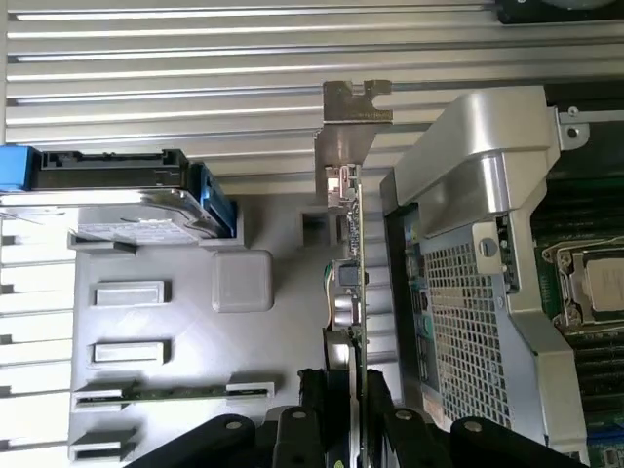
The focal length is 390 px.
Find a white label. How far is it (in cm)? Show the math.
Pixel: (135, 229)
Endpoints: (78, 234), (185, 231)
Size in pixels = sqrt((185 - 78)^2 + (234 - 231)^2) = 107 px
Real size: about 7.0 cm
Depth = focal length * real size / size in pixels = 390 * 7.0 / 107 = 25.5 cm
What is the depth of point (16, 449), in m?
0.30
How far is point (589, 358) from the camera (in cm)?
30.9
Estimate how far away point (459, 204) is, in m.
0.21
